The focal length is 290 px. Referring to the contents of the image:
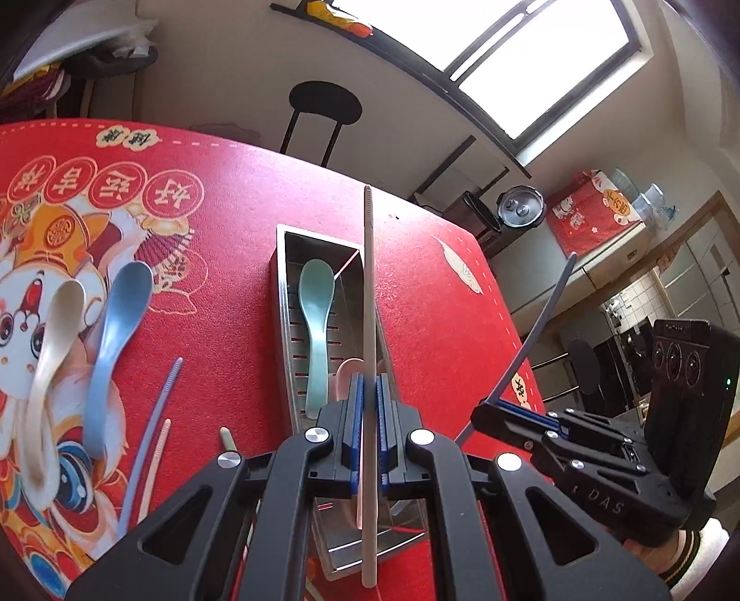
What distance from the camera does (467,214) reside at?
1.176 m

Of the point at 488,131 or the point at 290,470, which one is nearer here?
the point at 290,470

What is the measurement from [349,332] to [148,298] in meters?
0.187

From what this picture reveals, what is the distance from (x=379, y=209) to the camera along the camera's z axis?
1.439ft

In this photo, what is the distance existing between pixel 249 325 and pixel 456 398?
25.1cm

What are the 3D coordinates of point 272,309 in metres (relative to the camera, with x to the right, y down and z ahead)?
(-0.085, 0.001, 0.244)

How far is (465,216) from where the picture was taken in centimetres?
118.6

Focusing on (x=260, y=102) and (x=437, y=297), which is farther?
(x=260, y=102)

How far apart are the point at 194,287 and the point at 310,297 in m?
0.107

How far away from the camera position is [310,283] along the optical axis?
0.263 meters

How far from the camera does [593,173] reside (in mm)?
1196

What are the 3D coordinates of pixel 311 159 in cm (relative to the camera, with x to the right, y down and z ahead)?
(-24.1, -63.8, 108.9)

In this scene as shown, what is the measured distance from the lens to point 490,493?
0.061 metres

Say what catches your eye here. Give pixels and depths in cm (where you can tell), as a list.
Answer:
- green spoon (317,296): 26.2 cm
- cream spoon (51,342)
- blue spoon (115,319)
- white chopstick (368,278)

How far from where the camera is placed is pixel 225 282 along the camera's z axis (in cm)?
22.9

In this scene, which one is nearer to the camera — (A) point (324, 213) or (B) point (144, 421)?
(B) point (144, 421)

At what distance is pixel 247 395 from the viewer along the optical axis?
19.5 centimetres

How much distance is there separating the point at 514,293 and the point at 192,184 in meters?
1.815
